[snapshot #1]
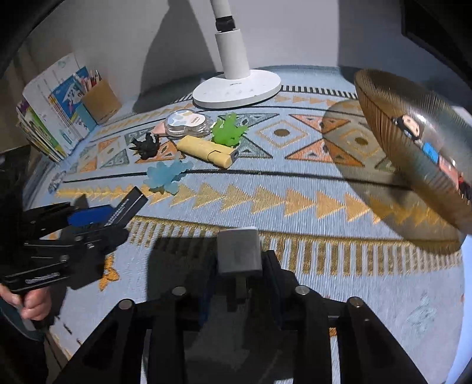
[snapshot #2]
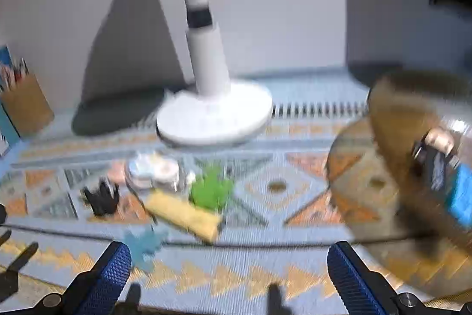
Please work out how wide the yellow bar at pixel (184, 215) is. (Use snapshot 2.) Approximately 0.9 inches.
